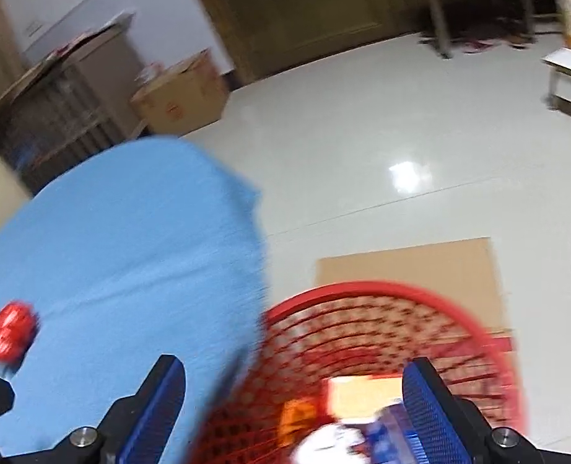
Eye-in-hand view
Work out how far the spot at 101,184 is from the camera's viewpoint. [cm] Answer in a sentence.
It's about 58.7 cm away.

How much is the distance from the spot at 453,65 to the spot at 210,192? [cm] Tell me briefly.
Around 176.8 cm.

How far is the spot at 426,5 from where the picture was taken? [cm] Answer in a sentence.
The spot at 426,5 sits about 206.6 cm away.

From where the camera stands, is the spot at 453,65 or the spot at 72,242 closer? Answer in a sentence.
The spot at 72,242 is the nearer one.

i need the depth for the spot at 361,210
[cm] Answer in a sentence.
It's about 120.5 cm away.

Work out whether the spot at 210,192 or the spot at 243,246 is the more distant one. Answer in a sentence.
The more distant is the spot at 210,192.

